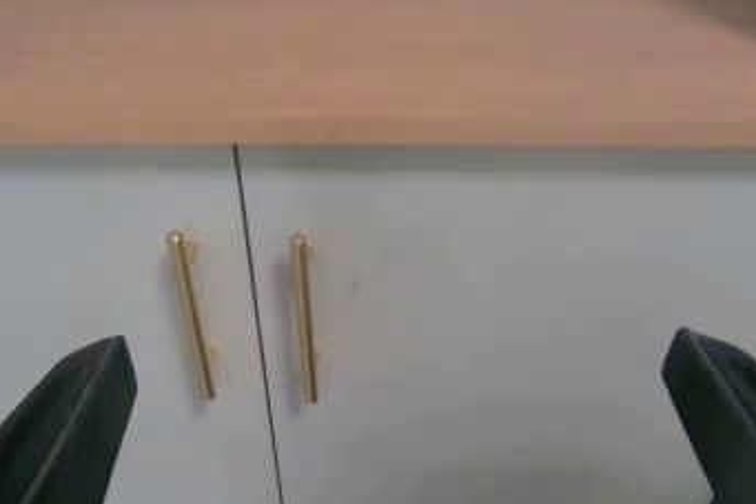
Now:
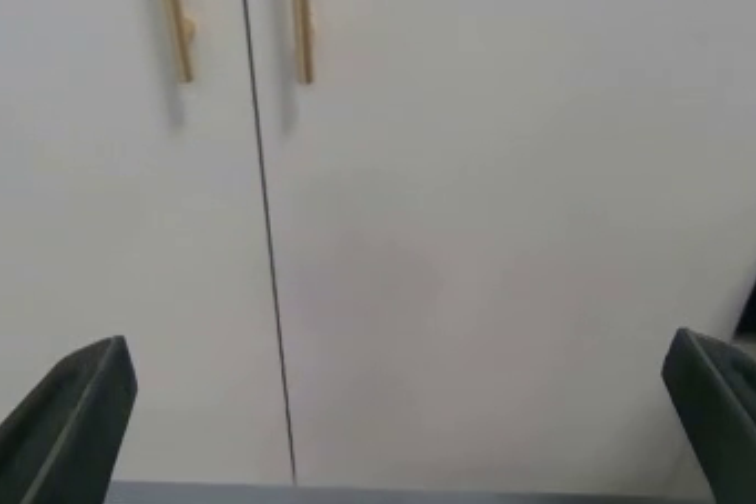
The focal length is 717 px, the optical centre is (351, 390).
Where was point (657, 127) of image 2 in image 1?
[616, 418]
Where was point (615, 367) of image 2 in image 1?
out of view
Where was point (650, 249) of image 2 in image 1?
[613, 494]
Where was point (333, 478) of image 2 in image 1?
out of view
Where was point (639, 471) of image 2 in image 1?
out of view
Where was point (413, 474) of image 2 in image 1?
out of view
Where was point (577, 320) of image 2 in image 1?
out of view
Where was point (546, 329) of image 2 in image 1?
out of view
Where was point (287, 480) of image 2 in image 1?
out of view
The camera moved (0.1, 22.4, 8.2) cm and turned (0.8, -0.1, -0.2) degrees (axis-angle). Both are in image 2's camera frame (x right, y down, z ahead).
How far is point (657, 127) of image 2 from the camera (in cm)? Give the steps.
In image 1: (616, 418)
Lens distortion: small
With the camera's turn undone = (616, 418) rotated by (-0.8, 0.1, 0.2) degrees = (617, 429)
Parallax in y = 429 - 127 = 302 px
Pixels from centre = 429 - 390 = 39 px
Depth = (focal length * move down - pixels from centre * move ahead) / parallax = (717 * 22.4 - 39 * 8.2) / 302 = (16060.8 - 319.8) / 302 = 15741 / 302 = 52.1 cm
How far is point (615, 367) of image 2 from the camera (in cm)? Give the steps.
In image 1: out of view, so can't triangulate
Depth by eye ~ 67.5 cm
